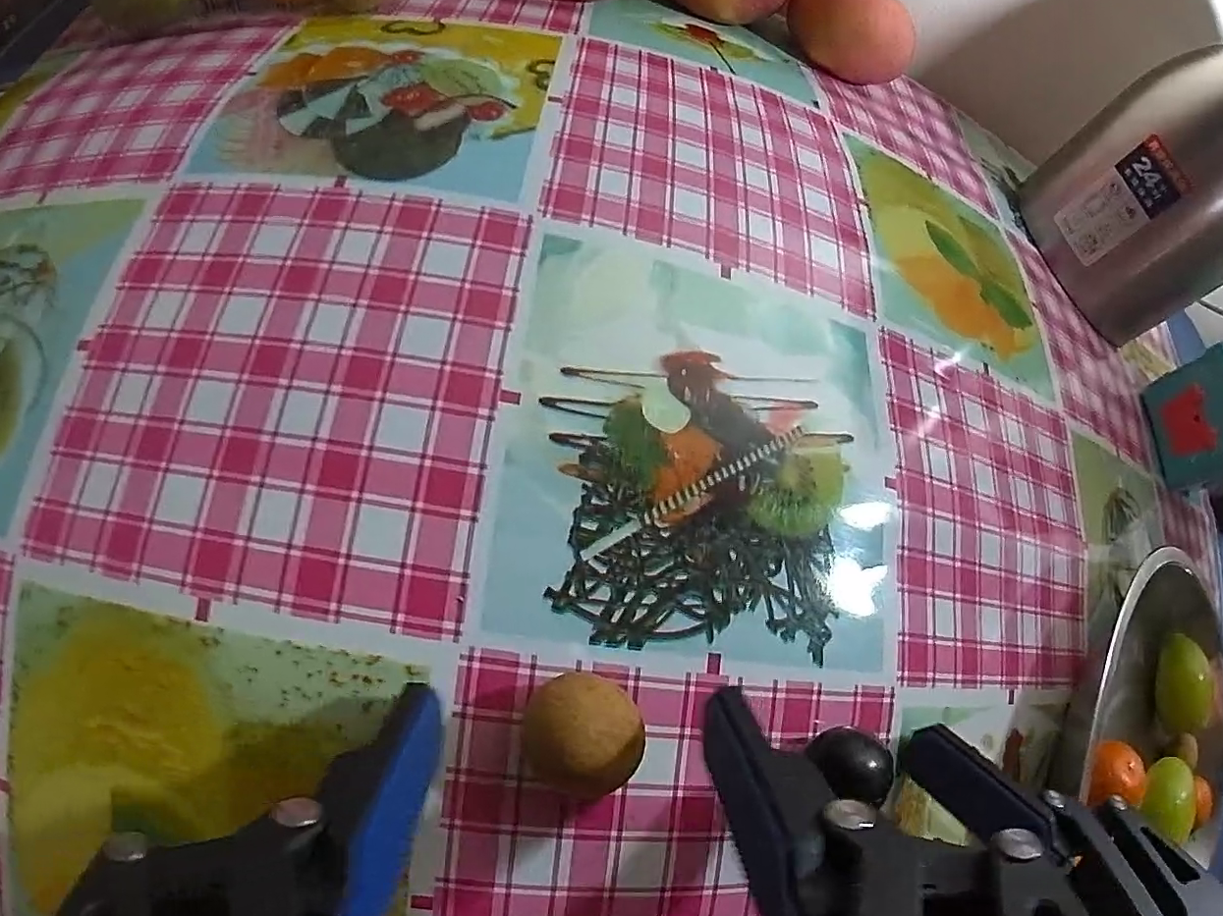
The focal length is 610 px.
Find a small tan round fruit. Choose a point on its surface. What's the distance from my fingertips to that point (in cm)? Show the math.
Where the fingertips would meet: pixel (565, 695), depth: about 13.1 cm
Small tan round fruit: pixel (584, 734), depth: about 11.5 cm
Forward = object depth - fingertip depth = 11.5 - 13.1 = -1.6 cm
Right of the fingertips: about 0.4 cm
Down from the fingertips: about 0.4 cm
Total distance = sqrt(forward^2 + right^2 + down^2) = sqrt((-1.6)^2 + 0.4^2 + 0.4^2) = 1.7 cm
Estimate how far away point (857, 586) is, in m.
0.160
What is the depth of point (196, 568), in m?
0.123
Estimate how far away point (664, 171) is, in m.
0.179
